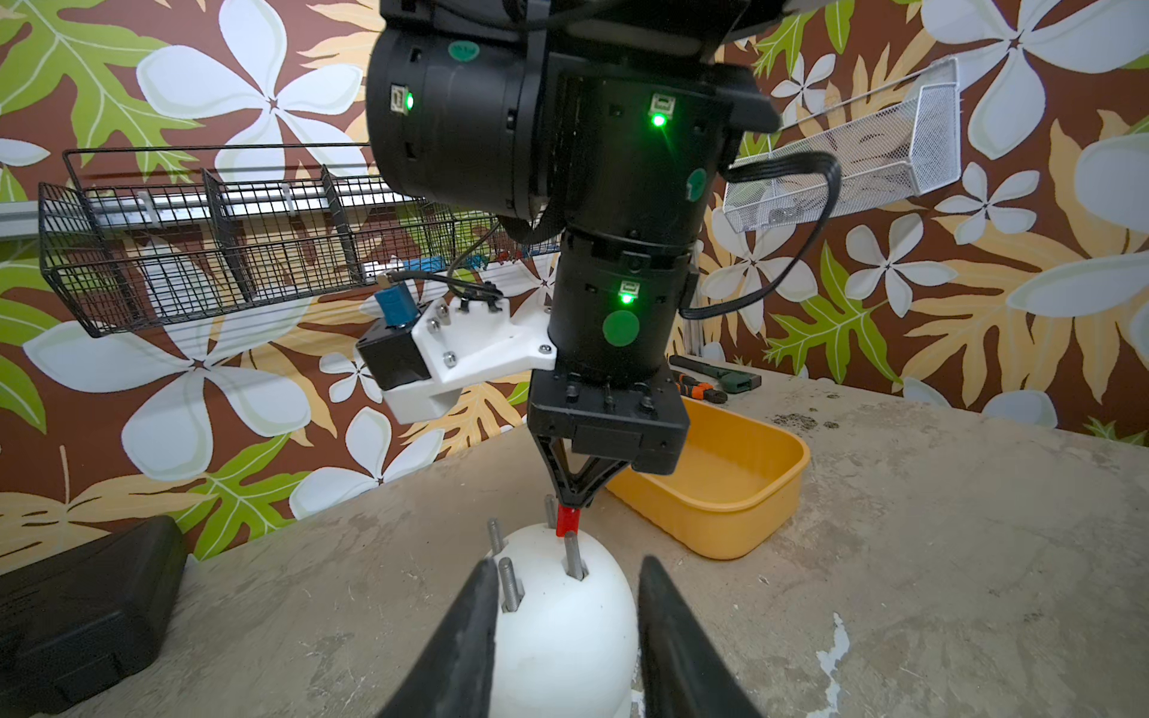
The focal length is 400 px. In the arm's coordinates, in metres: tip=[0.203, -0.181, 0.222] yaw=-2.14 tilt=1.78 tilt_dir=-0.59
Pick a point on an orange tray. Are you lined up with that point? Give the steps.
Orange tray: at (716, 487)
Going straight down, the gripper lands: below the picture
Offset right in the picture ≈ 0.142 m
Offset up in the picture ≈ 0.334 m
Picture right, in the arm's axes = (cos(yaw), sin(yaw)) = (cos(-2.14), sin(-2.14)) = (-0.539, -0.842)
Picture up, in the arm's axes = (-sin(yaw), cos(yaw)) = (0.842, -0.539)
Move = offset right × picture right + offset up × picture up = 0.142 × (-0.539, -0.842) + 0.334 × (0.842, -0.539) = (0.205, -0.300) m
Target = tip + move = (0.203, -0.181) + (0.205, -0.300) = (0.408, -0.481) m
Distance to move = √(0.205² + (-0.300)²) = 0.363 m
Lined up (within 0.02 m)? 0.363 ≥ 0.02, so no
